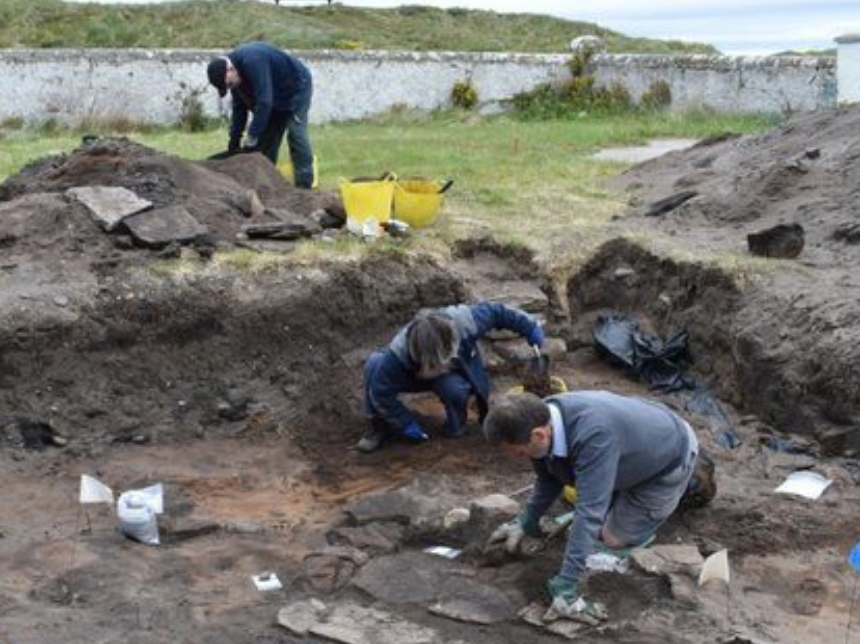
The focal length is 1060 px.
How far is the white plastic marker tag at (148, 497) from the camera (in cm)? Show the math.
Edge pixels: (124, 495), (165, 495)
Physical span: about 22.9 cm
Apparent span = 165 - 124 = 41 px
Distance = focal length * physical span / apparent span = 1060 * 22.9 / 41 = 592.0 cm
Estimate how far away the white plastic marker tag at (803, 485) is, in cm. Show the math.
Edge pixels: (774, 492), (832, 480)
Physical span: about 32.8 cm
Apparent span = sqrt((832 - 774)^2 + (492 - 480)^2) = 59 px
Distance = focal length * physical span / apparent span = 1060 * 32.8 / 59 = 589.3 cm
